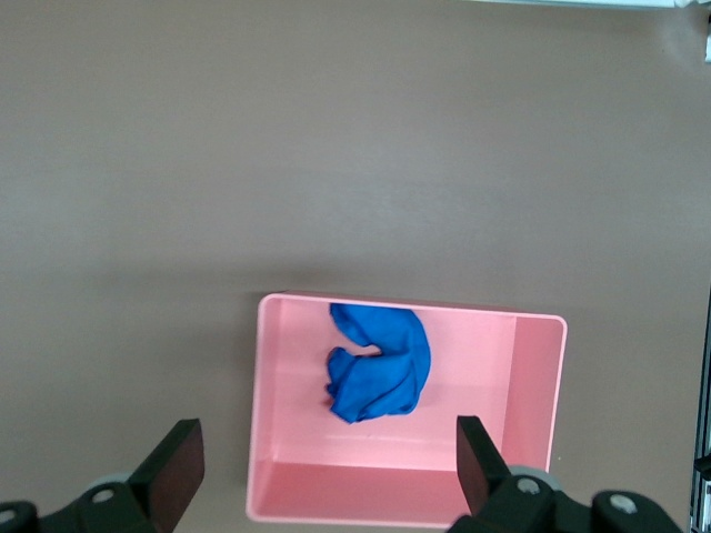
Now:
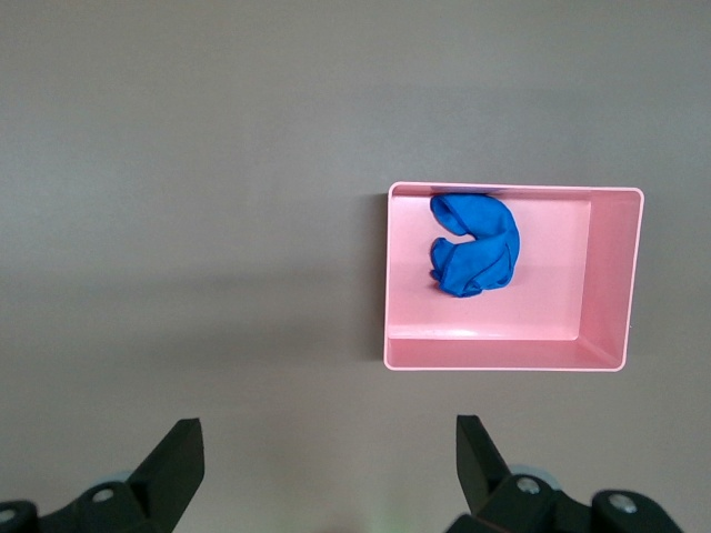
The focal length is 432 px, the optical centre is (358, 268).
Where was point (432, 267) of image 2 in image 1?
[329, 380]
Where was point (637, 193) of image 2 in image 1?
[559, 322]
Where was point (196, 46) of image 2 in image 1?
[56, 104]
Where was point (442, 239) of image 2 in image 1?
[341, 349]
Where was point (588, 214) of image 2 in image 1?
[512, 330]
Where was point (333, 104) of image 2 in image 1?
[219, 185]
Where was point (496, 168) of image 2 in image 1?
[407, 270]
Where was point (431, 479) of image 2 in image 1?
out of view
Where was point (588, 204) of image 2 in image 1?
[513, 319]
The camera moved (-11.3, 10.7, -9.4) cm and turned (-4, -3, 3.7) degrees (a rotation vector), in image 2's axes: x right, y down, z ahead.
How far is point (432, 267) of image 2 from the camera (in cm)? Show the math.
In image 1: (329, 380)
Lens distortion: small
With the camera's turn undone = (329, 380) rotated by (4, 3, -3.7) degrees = (358, 349)
Parallax in y = 349 − 267 = 82 px
Pixels from centre = 349 − 268 = 81 px
Depth = (focal length × move down − pixels from centre × move ahead) ÷ parallax = (432 × 10.7 − 81 × (-9.4)) ÷ 82 = (4622.4 − (-761.4)) ÷ 82 = 5383.8 ÷ 82 = 65.7 cm
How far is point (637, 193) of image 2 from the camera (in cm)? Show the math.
In image 1: (559, 322)
Lens distortion: small
With the camera's turn undone = (559, 322) rotated by (4, 3, -3.7) degrees = (588, 279)
Parallax in y = 279 − 193 = 86 px
Pixels from centre = 279 − 268 = 11 px
Depth = (focal length × move down − pixels from centre × move ahead) ÷ parallax = (432 × 10.7 − 11 × (-9.4)) ÷ 86 = (4622.4 − (-103.4)) ÷ 86 = 4725.8 ÷ 86 = 55.0 cm
